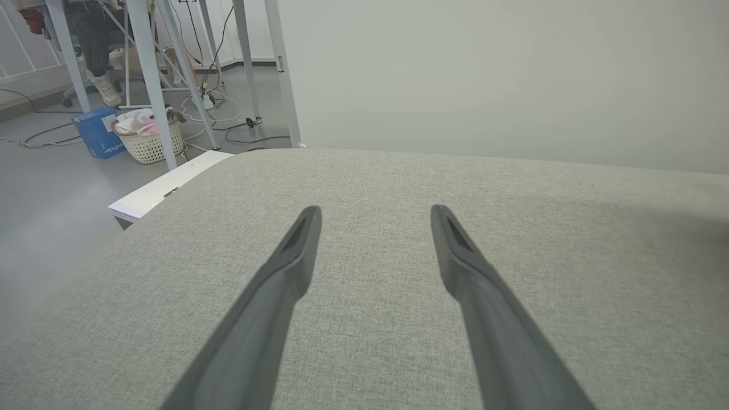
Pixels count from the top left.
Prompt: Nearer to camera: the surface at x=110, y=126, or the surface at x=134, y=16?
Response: The surface at x=134, y=16, by the look of it.

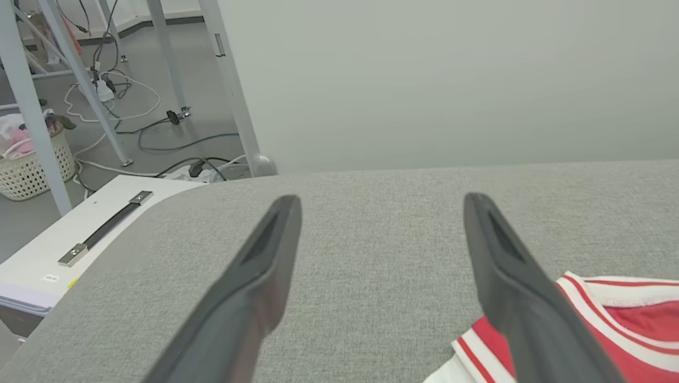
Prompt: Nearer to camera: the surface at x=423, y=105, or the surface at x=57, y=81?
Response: The surface at x=423, y=105, by the look of it.

